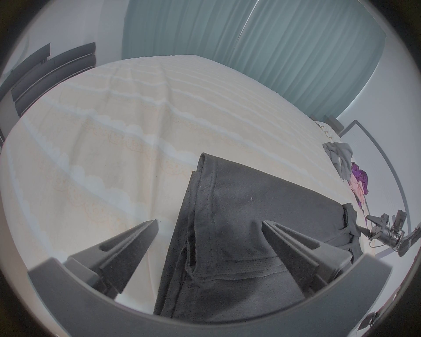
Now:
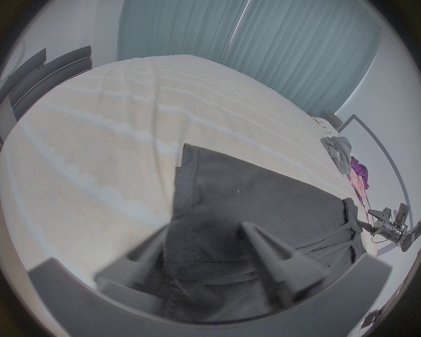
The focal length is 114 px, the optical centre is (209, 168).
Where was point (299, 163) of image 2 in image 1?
[304, 170]
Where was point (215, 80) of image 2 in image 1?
[222, 83]
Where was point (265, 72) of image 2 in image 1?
[269, 74]
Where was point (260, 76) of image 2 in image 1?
[264, 79]
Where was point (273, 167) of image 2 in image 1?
[281, 174]
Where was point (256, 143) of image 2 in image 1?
[265, 150]
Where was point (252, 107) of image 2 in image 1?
[259, 112]
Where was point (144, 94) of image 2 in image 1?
[154, 96]
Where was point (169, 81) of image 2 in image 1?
[178, 83]
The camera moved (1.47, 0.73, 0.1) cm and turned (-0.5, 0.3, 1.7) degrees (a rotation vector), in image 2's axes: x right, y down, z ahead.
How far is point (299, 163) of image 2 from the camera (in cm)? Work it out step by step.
In image 1: (304, 170)
Lens distortion: too large to triangulate
Depth ≈ 20.2 cm
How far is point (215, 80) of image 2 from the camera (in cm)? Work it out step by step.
In image 1: (222, 83)
Lens distortion: too large to triangulate
Depth ≈ 33.6 cm
